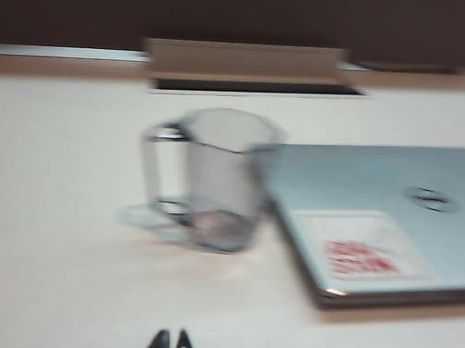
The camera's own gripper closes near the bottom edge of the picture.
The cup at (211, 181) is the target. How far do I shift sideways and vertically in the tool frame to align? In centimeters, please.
The in-plane displacement from the gripper axis to the cup at (211, 181) amounts to 0.5 centimeters right and 7.7 centimeters down.
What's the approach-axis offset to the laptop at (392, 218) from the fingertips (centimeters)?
Counting only the direction the gripper points, the laptop at (392, 218) is ahead of the jaw tips by 26.0 centimeters.
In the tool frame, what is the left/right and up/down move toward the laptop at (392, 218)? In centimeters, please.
To center the laptop at (392, 218) on the tool axis, the gripper moves 17.1 centimeters right and 14.3 centimeters down.
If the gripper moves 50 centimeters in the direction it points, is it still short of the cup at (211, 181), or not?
nope
